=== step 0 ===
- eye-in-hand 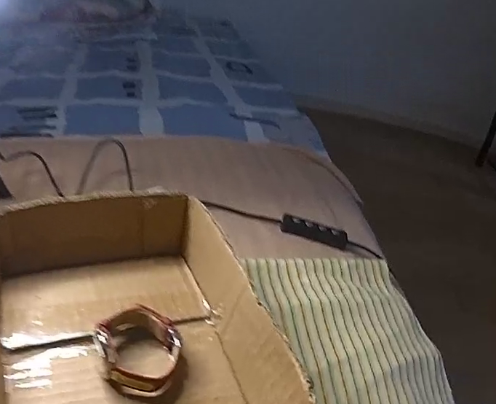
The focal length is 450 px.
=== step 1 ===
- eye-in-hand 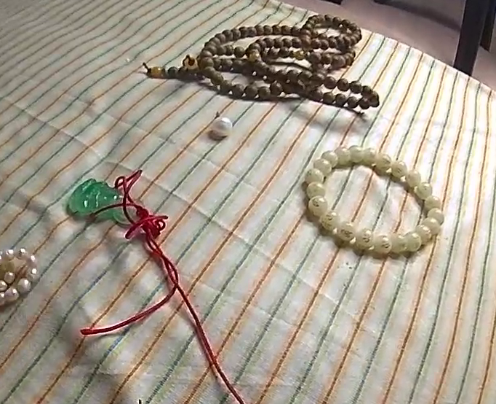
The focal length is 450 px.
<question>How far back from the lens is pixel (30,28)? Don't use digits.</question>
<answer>twenty-five centimetres</answer>
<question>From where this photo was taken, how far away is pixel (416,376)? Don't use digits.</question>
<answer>fourteen centimetres</answer>
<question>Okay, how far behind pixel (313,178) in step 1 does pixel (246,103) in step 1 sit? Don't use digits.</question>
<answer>three centimetres</answer>
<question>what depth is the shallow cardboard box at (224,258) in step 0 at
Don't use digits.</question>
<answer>thirty-one centimetres</answer>
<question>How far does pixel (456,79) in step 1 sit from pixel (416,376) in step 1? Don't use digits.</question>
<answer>twenty-three centimetres</answer>
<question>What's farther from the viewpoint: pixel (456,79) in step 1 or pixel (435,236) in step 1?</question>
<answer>pixel (456,79) in step 1</answer>
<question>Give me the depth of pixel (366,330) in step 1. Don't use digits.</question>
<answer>fifteen centimetres</answer>
